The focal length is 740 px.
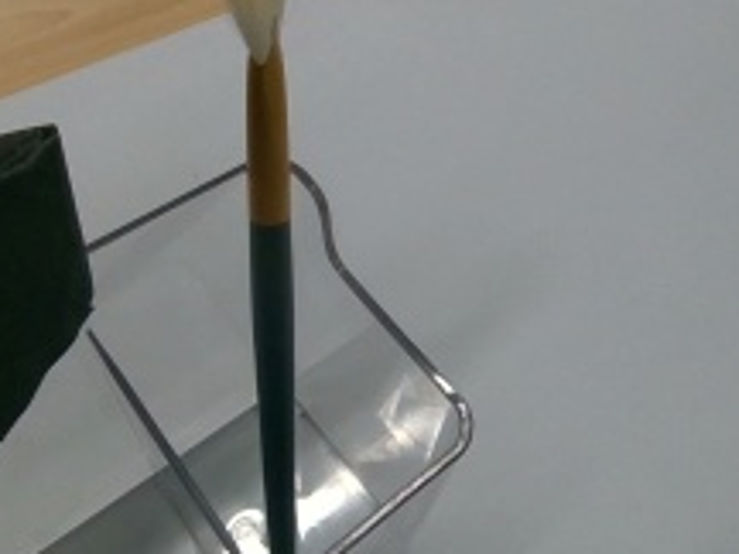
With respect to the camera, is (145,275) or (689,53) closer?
(145,275)

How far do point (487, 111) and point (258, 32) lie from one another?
7.42 inches

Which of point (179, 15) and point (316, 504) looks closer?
point (316, 504)

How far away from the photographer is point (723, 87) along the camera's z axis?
0.998 feet

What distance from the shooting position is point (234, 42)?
0.30m

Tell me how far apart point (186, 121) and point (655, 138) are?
181 millimetres

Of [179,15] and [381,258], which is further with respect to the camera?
[179,15]

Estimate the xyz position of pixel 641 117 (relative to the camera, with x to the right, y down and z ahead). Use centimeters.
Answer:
(11.0, -6.4, 29.1)

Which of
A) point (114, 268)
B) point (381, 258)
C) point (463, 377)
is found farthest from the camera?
point (381, 258)

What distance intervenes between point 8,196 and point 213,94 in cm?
21.6

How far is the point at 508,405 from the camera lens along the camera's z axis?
0.22 m

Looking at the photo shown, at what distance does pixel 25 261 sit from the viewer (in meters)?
0.08

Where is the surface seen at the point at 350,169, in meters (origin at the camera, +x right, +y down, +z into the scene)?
(-0.007, -0.039, 0.267)

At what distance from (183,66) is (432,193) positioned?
0.365 feet

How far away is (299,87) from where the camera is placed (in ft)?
0.94

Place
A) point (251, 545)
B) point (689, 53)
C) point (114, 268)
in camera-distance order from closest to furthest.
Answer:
point (114, 268) < point (251, 545) < point (689, 53)

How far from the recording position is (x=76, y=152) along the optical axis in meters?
0.26

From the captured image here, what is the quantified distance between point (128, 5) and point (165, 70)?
0.07 meters

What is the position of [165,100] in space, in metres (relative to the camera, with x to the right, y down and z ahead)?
(-0.076, -0.066, 0.277)

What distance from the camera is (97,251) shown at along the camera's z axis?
0.12 m

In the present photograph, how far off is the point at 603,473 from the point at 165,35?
250 millimetres

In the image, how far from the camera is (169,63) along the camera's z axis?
28.7 centimetres

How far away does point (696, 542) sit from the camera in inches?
8.01
